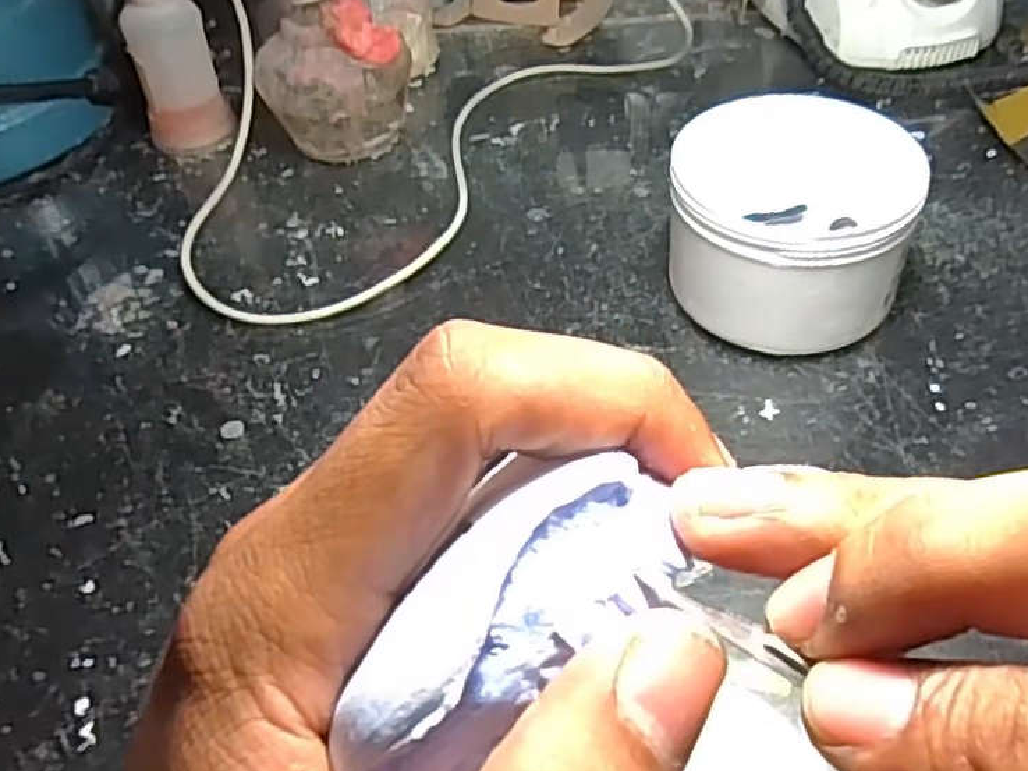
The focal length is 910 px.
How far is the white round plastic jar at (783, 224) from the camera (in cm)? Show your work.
Endpoints: (668, 191), (929, 191)
True size ≈ 10.1 cm
Apparent size = 929 − 668 = 261 px
Depth = focal length × true size ÷ apparent size = 910 × 10.1 ÷ 261 = 35.2 cm
